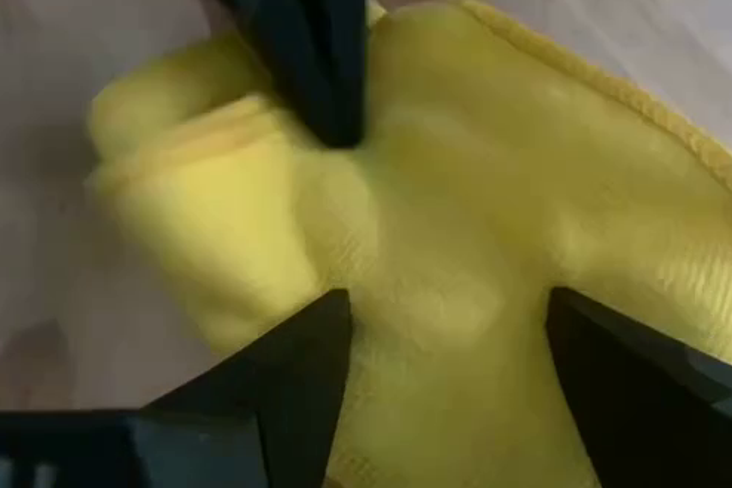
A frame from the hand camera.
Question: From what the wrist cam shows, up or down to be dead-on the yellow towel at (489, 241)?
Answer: up

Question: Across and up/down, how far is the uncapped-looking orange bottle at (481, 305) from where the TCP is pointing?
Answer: uncapped-looking orange bottle not visible

